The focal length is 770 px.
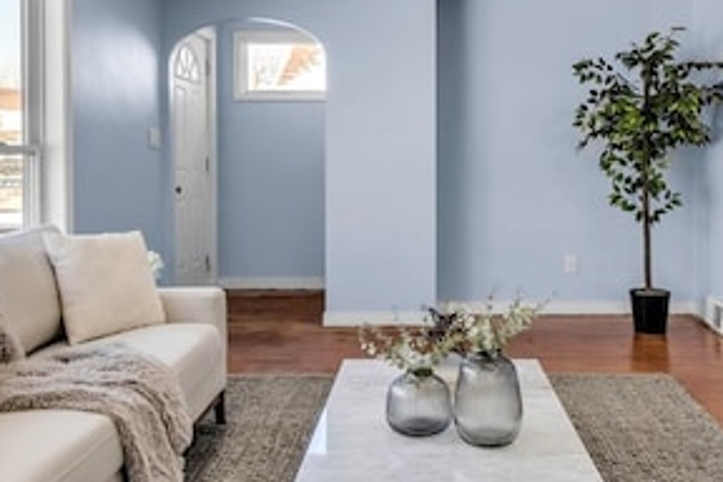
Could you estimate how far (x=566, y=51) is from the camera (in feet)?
17.3

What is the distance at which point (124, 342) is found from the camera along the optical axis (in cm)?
287

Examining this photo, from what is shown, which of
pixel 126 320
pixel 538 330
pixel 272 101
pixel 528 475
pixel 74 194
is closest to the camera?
pixel 528 475

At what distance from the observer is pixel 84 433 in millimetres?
2085

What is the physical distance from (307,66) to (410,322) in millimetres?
2601

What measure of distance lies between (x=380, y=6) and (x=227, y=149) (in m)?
2.17

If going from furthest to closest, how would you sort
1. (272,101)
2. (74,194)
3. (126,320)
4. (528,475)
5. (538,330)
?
(272,101), (538,330), (74,194), (126,320), (528,475)

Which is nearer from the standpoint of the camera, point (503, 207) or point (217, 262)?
point (503, 207)

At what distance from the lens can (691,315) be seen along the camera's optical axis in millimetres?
5291

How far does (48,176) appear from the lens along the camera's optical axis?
3.86m

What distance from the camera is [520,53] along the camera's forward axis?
208 inches

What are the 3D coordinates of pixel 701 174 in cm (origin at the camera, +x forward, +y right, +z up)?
(509, 232, 46)

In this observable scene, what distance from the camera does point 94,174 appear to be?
13.7ft

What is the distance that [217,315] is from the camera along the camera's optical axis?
3311 mm

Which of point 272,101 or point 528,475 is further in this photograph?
point 272,101

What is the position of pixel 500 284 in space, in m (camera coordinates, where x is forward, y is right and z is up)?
(5.46, 1.00, -0.30)

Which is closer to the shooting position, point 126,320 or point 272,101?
point 126,320

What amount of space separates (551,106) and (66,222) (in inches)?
128

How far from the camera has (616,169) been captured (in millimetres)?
5195

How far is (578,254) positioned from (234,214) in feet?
9.44

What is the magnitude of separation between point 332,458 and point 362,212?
312 centimetres

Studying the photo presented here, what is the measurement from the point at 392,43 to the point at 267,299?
230cm

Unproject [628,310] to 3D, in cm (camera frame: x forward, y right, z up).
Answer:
(539, 190, -48)
